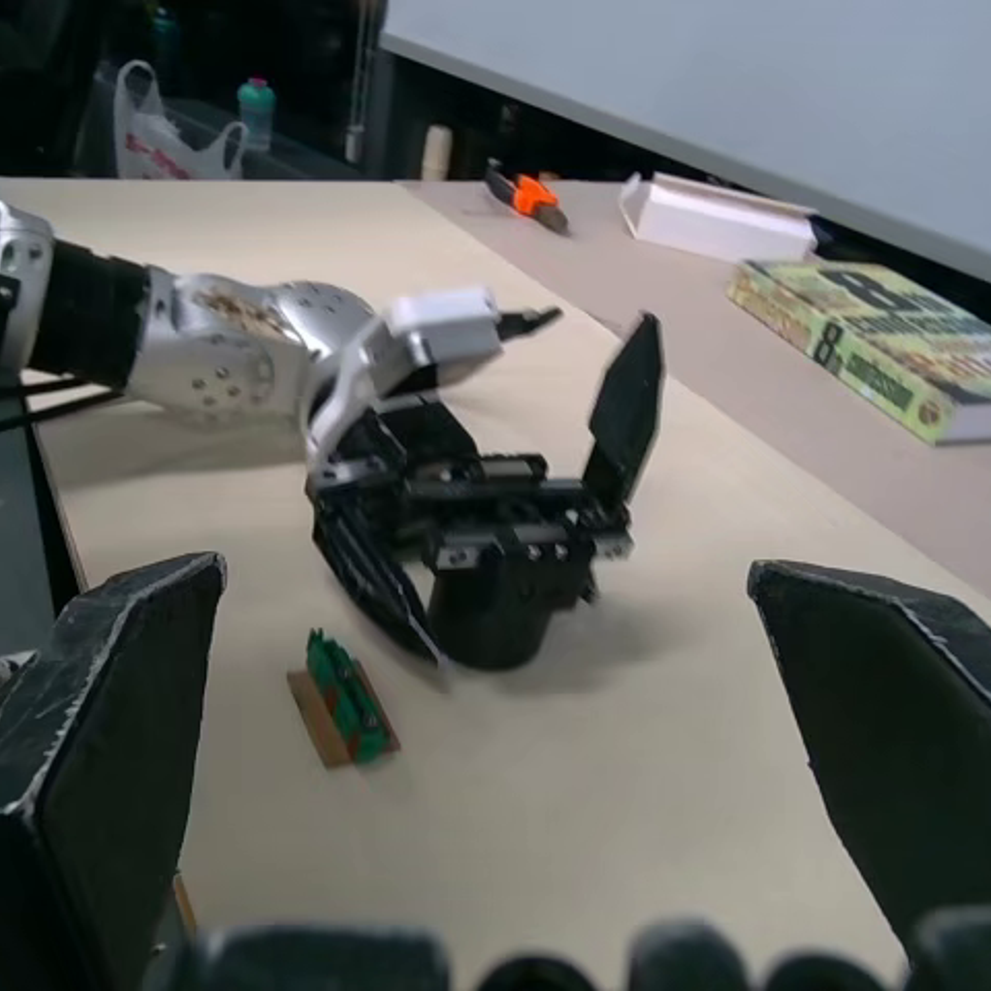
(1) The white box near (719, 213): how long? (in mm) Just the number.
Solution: 193
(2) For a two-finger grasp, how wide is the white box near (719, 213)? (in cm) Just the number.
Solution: 7.1
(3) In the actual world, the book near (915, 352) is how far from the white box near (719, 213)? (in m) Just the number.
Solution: 0.272
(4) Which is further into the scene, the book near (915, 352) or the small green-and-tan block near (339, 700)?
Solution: book
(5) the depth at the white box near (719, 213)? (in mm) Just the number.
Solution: 775
